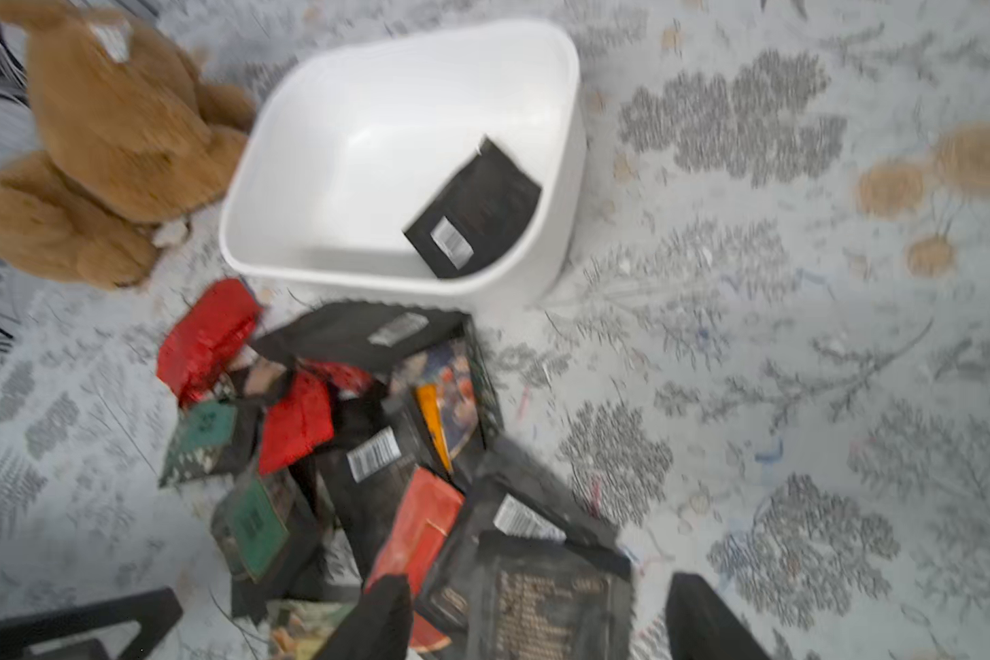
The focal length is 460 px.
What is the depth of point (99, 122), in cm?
34.6
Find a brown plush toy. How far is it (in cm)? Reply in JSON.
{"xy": [139, 130], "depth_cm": 35.1}
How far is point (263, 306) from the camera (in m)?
0.371
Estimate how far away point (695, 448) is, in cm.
23.0
